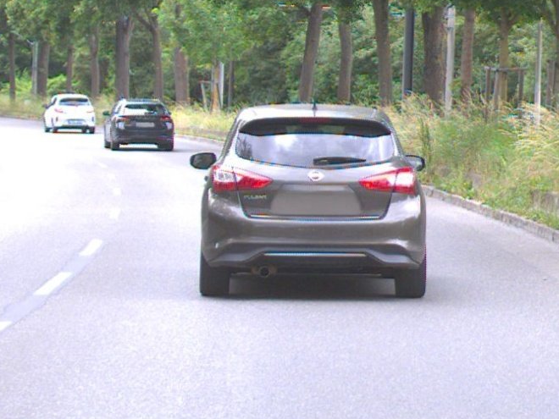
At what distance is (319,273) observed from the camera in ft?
73.2

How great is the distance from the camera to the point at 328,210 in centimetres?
2165

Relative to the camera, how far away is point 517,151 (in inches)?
1697

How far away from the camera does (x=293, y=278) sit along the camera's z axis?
2176 cm

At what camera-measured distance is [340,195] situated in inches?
847

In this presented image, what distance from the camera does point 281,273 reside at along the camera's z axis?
21.7m
